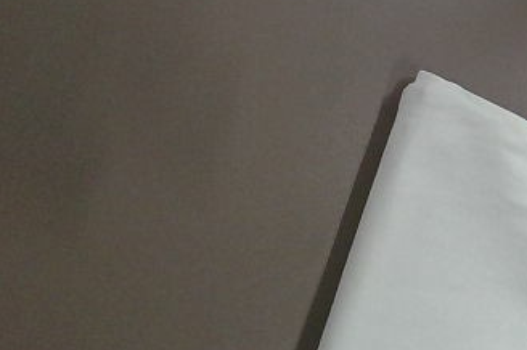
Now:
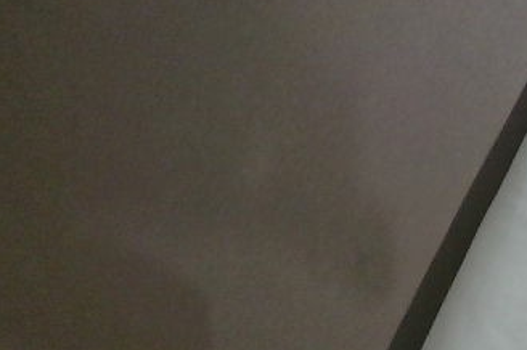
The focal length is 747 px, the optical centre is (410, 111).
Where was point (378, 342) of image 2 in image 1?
out of view
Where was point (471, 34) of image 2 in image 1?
out of view
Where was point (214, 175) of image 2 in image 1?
out of view
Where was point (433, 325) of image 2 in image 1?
out of view
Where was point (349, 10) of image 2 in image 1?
out of view
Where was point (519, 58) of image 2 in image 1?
out of view
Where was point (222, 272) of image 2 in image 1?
out of view
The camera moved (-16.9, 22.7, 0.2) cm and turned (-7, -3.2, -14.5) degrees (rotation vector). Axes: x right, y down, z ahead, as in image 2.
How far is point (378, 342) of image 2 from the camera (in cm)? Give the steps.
Same point in image 1: out of view, so can't triangulate
Depth by eye ≈ 20.4 cm
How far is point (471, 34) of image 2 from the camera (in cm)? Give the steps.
Same point in image 1: out of view, so can't triangulate
Depth by eye ≈ 21.9 cm
